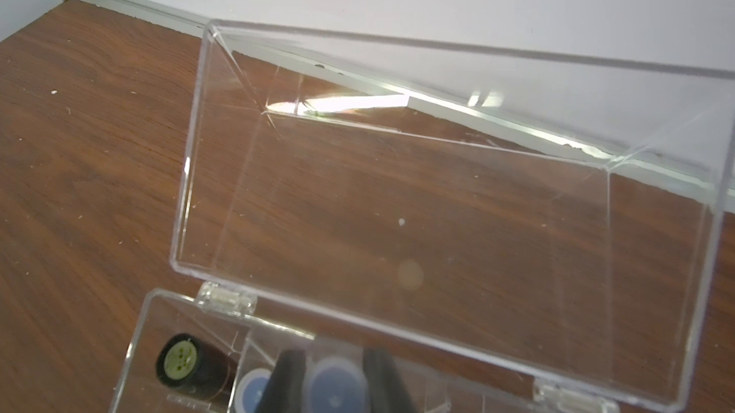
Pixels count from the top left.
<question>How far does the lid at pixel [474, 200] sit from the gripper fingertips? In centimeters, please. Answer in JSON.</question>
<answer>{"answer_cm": 21.2}</answer>
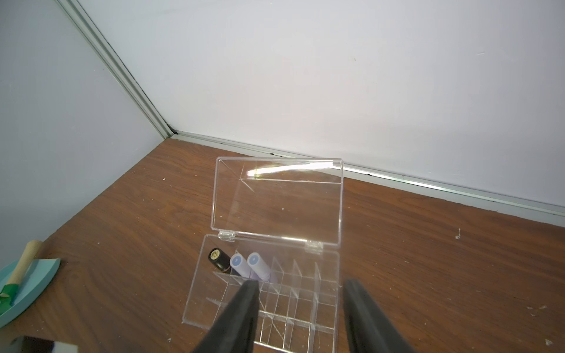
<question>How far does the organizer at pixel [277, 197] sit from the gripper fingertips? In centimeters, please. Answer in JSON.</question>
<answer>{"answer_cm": 33.1}</answer>
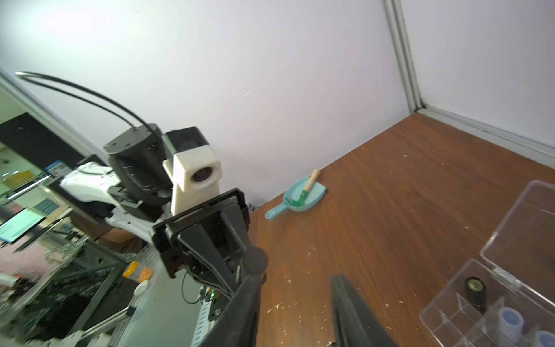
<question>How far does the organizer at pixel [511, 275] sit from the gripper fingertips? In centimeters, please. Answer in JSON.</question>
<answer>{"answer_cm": 37.2}</answer>
